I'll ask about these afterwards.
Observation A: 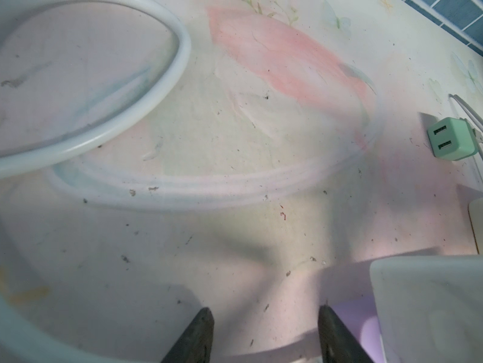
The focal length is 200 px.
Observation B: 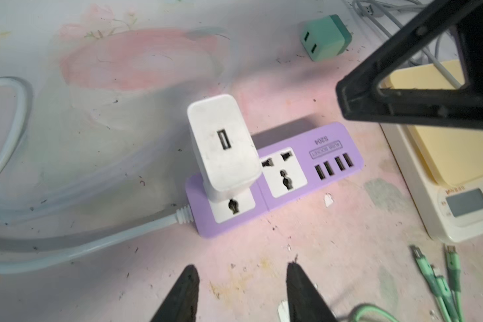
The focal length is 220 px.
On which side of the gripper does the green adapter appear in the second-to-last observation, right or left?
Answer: right
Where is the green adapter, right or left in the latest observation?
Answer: right
